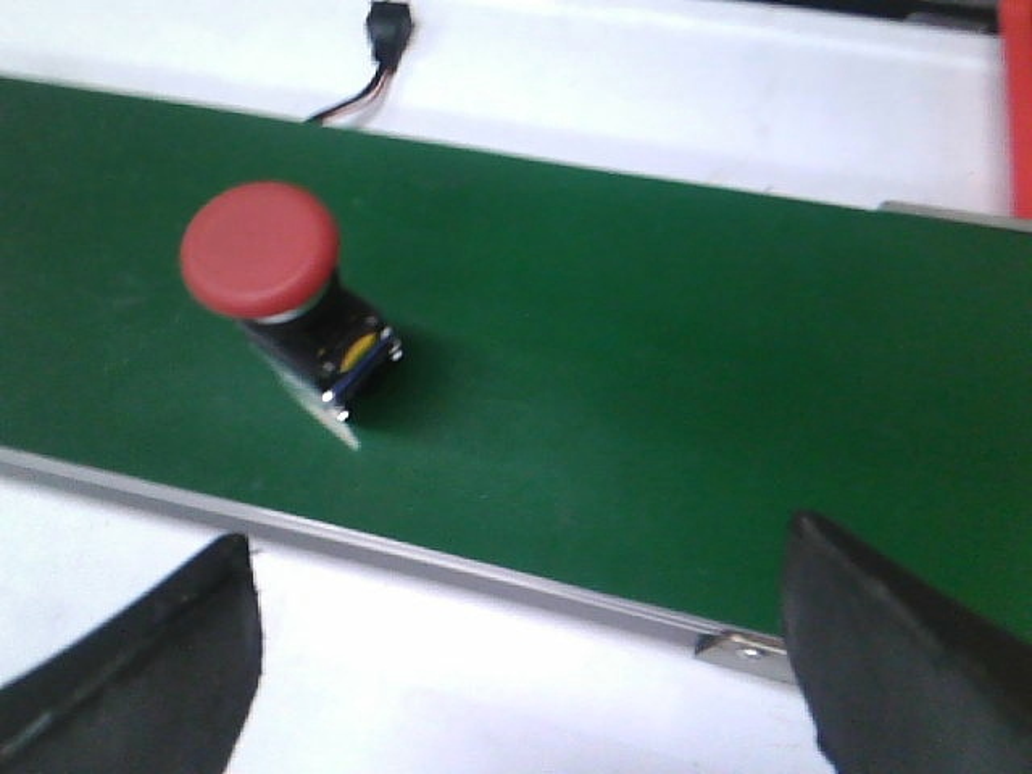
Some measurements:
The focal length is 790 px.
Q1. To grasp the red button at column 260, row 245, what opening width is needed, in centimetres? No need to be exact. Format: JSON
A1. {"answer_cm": 4}

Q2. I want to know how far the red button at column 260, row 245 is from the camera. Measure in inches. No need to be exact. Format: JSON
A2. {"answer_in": 7}

